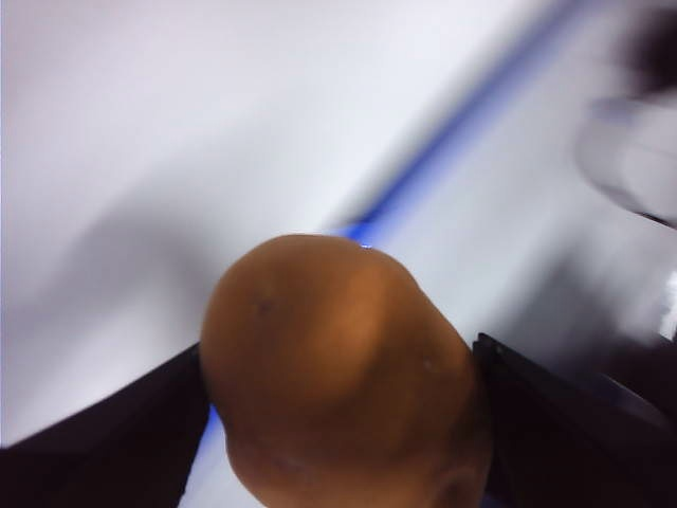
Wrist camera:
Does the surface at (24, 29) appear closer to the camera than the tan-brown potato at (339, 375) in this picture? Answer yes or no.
No.
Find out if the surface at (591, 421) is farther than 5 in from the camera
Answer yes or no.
No.
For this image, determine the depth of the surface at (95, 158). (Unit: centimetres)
Depth: 19.6 cm.
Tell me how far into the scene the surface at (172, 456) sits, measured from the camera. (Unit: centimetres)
The depth is 11.0 cm.
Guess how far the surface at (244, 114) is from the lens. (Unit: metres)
Looks like 0.224 m.
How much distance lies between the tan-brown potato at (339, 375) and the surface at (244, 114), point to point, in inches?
Somewhere around 6.5 in.
